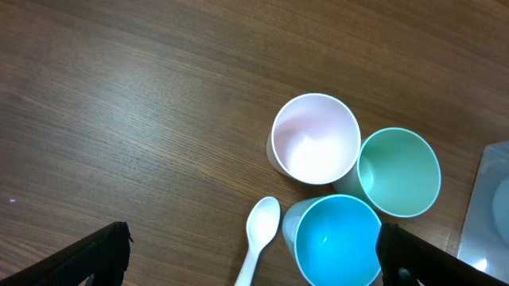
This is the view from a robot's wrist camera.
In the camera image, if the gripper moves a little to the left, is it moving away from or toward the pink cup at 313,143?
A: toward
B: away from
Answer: B
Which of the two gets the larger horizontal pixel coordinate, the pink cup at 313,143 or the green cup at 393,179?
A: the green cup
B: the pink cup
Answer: A
